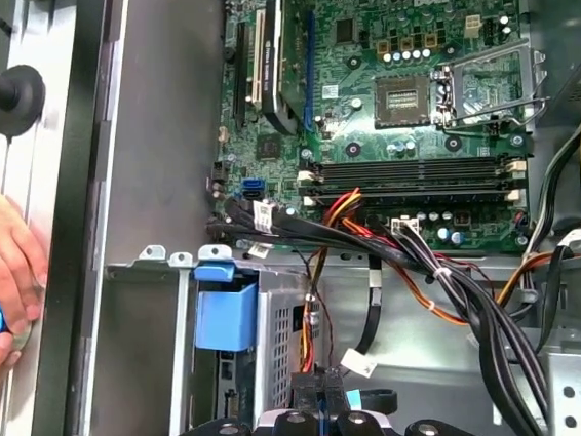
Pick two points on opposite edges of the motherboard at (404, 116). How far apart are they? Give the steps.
True span ≈ 24.0 cm
Edges: (221, 116), (527, 116)
Span in the image = 527 - 221 = 306 px
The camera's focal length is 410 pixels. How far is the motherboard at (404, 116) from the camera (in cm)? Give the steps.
Distance = focal length * true span / span in the image = 410 * 24.0 / 306 = 32.2 cm
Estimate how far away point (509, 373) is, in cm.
18.4
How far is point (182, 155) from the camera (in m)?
0.30
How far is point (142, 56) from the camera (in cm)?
25.4
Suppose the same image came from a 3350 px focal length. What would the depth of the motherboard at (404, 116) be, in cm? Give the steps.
Distance = focal length * true span / span in the image = 3350 * 24.0 / 306 = 262.7 cm
